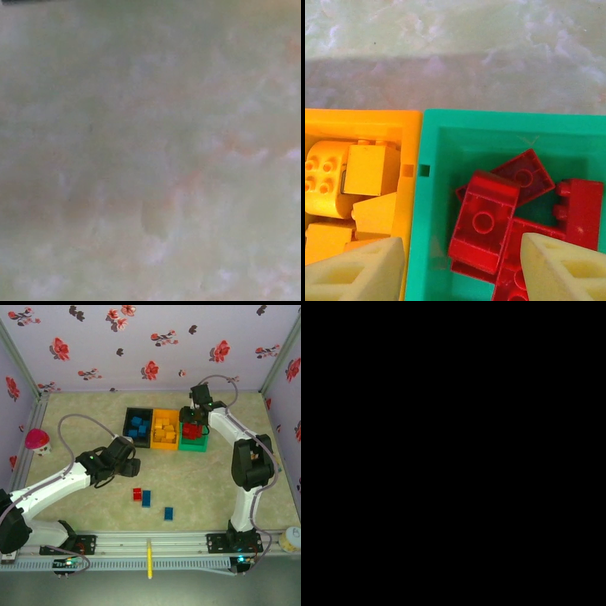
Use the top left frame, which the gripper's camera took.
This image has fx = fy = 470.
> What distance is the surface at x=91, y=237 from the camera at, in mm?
230 millimetres
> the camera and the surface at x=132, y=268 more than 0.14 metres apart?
yes
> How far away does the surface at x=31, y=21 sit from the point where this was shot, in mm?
250 millimetres
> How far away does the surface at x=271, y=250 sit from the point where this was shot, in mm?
234 millimetres
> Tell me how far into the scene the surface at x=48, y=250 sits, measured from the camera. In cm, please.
22.8 centimetres
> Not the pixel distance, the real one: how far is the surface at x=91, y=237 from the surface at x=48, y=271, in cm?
2.7 centimetres
